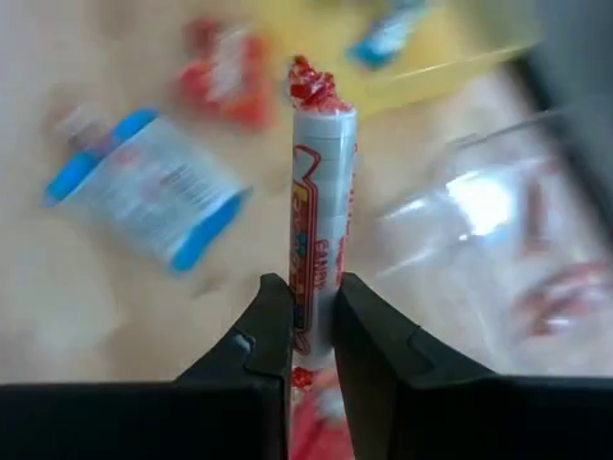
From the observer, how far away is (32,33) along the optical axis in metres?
0.255

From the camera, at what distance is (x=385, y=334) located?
74 mm

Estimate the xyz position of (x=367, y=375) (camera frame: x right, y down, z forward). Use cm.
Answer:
(1.1, 2.5, 7.4)

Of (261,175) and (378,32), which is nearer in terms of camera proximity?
(261,175)

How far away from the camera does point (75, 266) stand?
0.226m

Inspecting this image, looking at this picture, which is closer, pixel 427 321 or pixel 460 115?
pixel 427 321

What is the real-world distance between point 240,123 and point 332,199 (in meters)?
0.215

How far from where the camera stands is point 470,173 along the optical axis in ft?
1.180

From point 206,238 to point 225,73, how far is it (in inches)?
4.64

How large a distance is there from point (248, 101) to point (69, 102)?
0.378ft

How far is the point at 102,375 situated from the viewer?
216mm

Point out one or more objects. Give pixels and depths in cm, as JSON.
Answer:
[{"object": "stick", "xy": [318, 219], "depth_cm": 8.8}]

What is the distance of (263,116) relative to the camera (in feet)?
0.973

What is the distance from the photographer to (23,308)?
211 mm

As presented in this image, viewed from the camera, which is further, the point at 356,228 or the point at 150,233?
the point at 356,228

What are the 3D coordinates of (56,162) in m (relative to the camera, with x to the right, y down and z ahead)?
(-0.149, -0.040, 0.238)

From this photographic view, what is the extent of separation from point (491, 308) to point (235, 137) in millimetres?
230

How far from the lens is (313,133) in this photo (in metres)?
0.082
